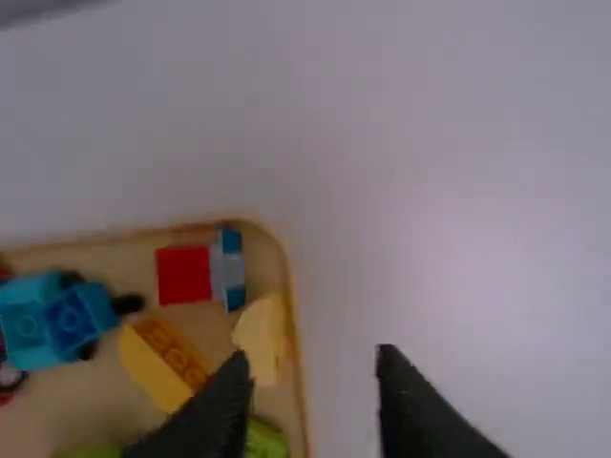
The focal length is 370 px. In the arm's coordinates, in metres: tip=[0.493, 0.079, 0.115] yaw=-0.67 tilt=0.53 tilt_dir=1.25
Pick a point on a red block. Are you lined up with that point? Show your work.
Red block: pixel (183, 266)
Where the gripper would land: (358, 296)
Gap right in the image: about -0.096 m
Gap up in the image: about 0.020 m
Image right, in the arm's axes = (cos(yaw), sin(yaw)) = (cos(-0.67), sin(-0.67)) = (0.784, -0.621)
Image up, in the arm's axes = (-sin(yaw), cos(yaw)) = (0.621, 0.784)
Move = gap right * image right + gap up * image up = -0.096 * (0.784, -0.621) + 0.020 * (0.621, 0.784) = (-0.063, 0.075) m
Target = tip + move = (0.493, 0.079) + (-0.063, 0.075) = (0.430, 0.154) m
Distance to move = sqrt((-0.063)^2 + 0.075^2) = 0.098 m
Lined up (within 0.02 m)? 0.098 >= 0.02, so no
